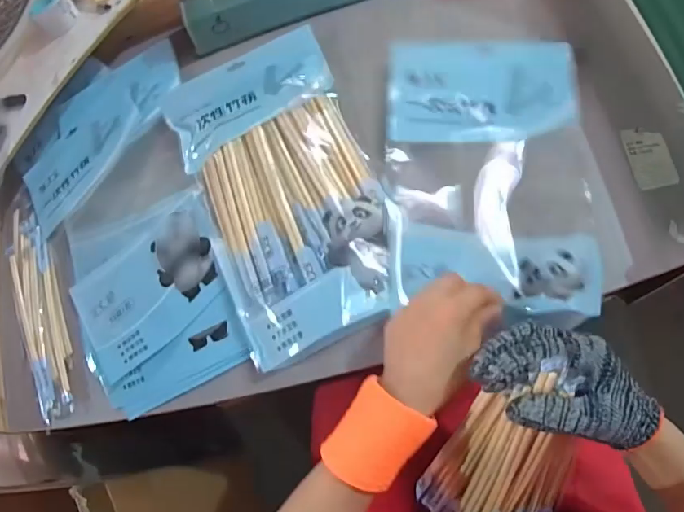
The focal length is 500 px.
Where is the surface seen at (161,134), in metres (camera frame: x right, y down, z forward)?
(-0.214, -0.133, 0.543)

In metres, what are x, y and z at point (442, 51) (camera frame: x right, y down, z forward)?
(0.103, -0.220, 0.500)

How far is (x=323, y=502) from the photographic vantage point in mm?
336

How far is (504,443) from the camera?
32.5 cm

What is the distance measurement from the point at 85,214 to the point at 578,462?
0.600 meters

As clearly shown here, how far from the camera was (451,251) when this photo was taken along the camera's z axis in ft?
1.478

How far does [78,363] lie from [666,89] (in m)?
0.723

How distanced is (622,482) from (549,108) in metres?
0.394

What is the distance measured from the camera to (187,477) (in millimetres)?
687

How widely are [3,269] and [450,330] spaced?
56.6 centimetres

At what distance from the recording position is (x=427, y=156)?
1.547ft

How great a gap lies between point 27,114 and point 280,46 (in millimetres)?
343

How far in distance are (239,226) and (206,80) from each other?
0.192 metres

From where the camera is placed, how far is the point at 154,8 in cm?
57.6

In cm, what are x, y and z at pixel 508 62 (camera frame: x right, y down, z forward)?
(17.1, -20.6, 48.3)

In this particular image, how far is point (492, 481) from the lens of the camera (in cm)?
34.3

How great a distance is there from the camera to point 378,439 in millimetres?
333

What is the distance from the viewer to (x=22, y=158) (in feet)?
1.992
